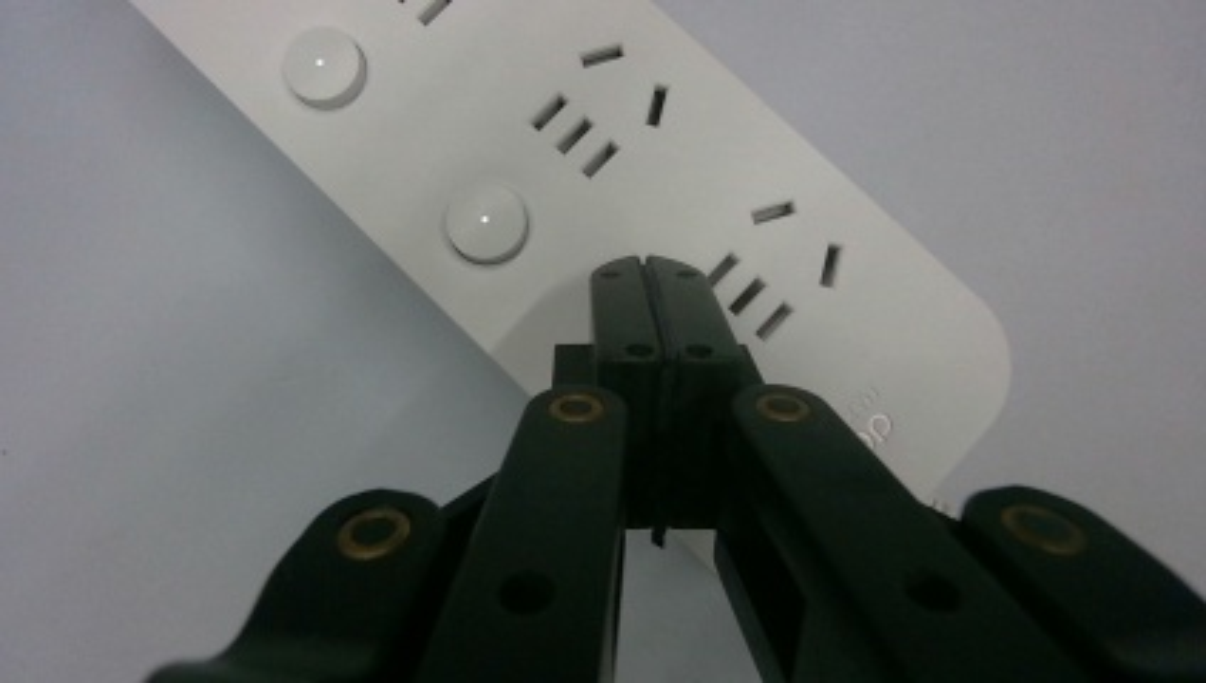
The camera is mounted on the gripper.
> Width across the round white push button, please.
My estimate is 14mm.
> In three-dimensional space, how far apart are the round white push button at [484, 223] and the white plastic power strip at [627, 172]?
It comes to 27mm.
